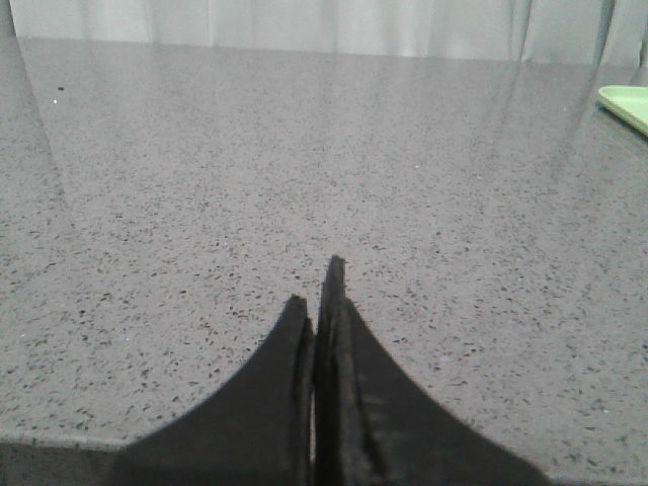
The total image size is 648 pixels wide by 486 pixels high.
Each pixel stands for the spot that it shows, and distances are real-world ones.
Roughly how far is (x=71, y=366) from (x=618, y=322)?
229mm

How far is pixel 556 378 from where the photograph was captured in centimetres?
19.2

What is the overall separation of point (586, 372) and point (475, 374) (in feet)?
0.146

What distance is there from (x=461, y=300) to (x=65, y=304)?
17.8 centimetres

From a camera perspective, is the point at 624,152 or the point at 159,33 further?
the point at 159,33

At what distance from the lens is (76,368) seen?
0.189 m

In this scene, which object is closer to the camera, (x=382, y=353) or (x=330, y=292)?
(x=382, y=353)

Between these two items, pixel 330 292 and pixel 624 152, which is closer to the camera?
pixel 330 292

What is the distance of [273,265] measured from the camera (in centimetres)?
25.1

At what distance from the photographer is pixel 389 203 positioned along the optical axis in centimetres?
31.6

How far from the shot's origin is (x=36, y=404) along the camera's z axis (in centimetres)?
17.4

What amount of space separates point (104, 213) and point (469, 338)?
8.42 inches

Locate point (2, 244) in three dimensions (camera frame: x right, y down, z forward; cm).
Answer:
(-16.8, 1.2, 26.0)

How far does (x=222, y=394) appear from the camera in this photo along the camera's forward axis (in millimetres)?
75

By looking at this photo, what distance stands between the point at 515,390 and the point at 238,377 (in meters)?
0.140

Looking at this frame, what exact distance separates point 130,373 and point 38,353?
0.128 feet

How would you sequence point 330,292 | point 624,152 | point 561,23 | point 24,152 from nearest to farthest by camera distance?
point 330,292 → point 24,152 → point 624,152 → point 561,23

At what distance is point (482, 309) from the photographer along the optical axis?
22.7 cm

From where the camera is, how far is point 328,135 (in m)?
0.422

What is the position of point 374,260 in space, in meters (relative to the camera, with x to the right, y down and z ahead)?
(0.026, 0.021, 0.258)

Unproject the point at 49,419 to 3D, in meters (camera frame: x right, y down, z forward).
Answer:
(-0.093, 0.067, 0.168)

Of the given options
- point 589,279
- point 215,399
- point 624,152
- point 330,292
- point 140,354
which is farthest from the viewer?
point 624,152

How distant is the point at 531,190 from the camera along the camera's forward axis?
0.337 meters
